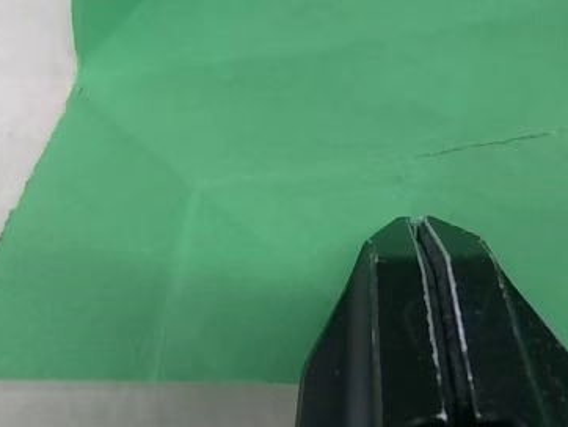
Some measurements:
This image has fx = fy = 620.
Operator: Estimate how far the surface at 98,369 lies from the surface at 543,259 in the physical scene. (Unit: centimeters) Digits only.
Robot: 7.5
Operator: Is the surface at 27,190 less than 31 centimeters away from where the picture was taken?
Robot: Yes.
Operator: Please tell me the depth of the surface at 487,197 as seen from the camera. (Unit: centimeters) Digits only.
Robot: 10.3
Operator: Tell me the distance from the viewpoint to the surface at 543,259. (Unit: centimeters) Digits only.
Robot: 9.5
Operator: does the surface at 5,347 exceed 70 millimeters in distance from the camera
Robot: Yes.
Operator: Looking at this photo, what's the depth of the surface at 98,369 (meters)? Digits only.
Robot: 0.106
